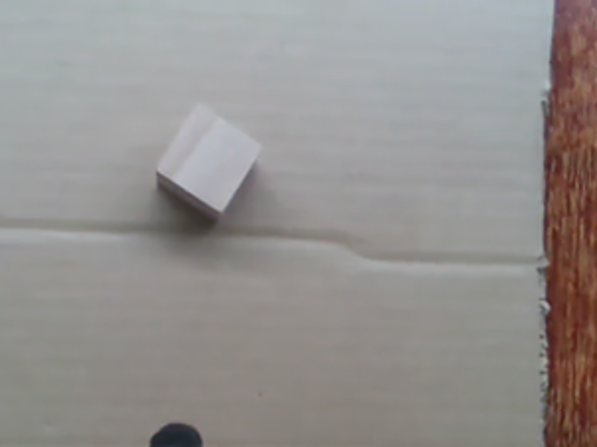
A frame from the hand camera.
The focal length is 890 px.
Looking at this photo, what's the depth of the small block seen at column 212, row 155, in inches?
That's 13.1 in.
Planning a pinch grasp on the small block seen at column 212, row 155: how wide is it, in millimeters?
My estimate is 29 mm.
